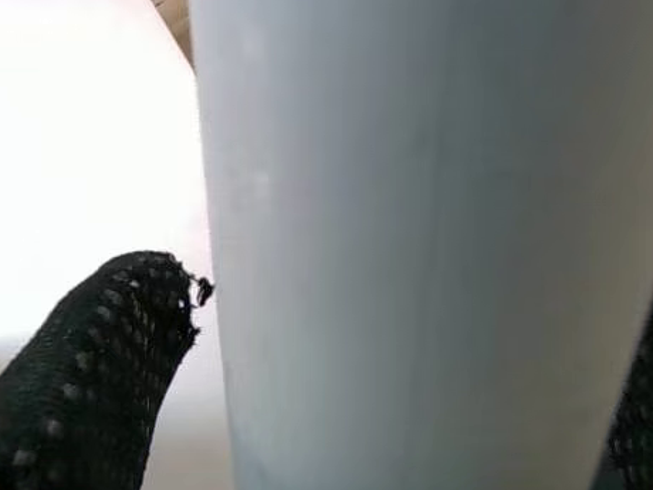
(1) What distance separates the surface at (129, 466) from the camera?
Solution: 69 mm.
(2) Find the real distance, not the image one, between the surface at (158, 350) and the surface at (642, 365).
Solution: 65 mm.
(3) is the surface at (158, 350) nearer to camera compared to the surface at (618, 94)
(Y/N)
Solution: N.
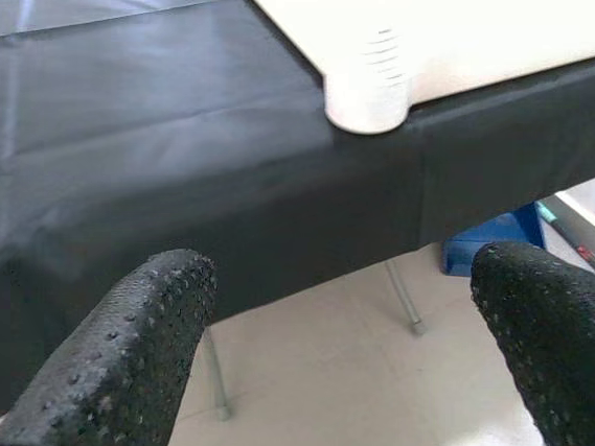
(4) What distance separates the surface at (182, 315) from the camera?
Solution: 79 mm.
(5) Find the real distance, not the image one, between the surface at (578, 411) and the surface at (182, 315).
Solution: 68 mm.
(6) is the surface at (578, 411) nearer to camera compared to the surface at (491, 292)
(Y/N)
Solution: Y.
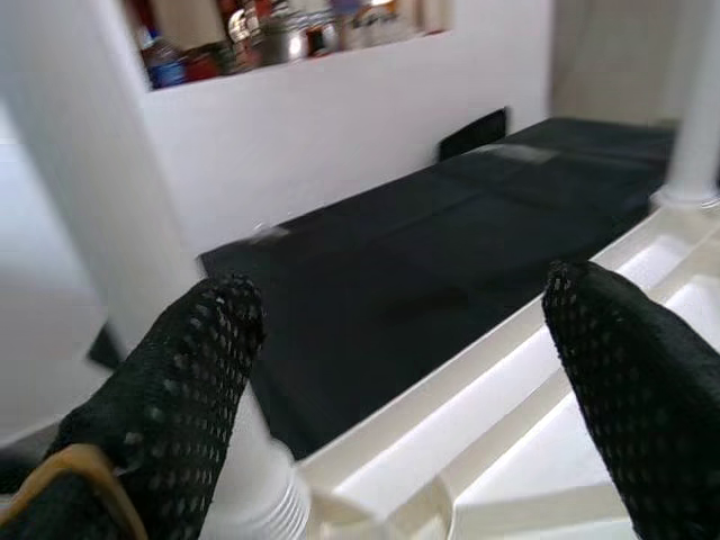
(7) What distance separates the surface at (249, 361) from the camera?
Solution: 89 mm.
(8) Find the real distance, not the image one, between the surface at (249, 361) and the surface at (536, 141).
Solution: 900 mm.
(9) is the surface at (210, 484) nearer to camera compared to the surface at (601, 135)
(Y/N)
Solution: Y.
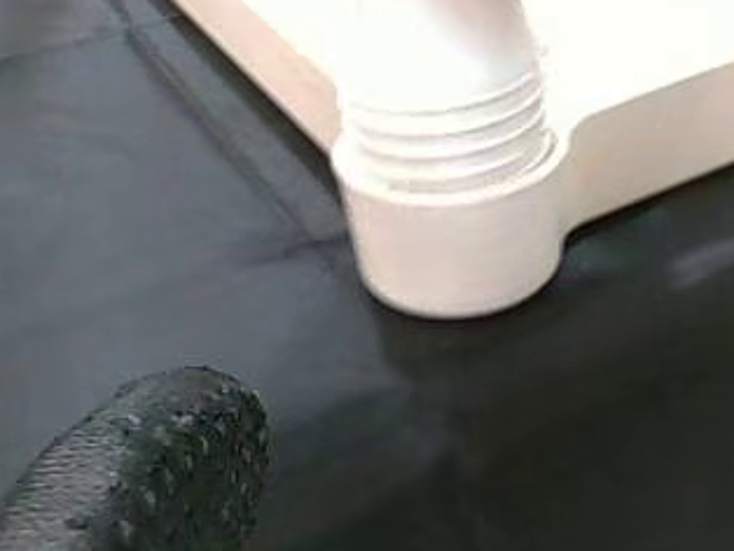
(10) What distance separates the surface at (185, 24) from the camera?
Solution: 377 mm.
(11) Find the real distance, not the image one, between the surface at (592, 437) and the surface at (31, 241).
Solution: 153 mm.
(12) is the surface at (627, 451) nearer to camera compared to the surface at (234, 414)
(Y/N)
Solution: N.
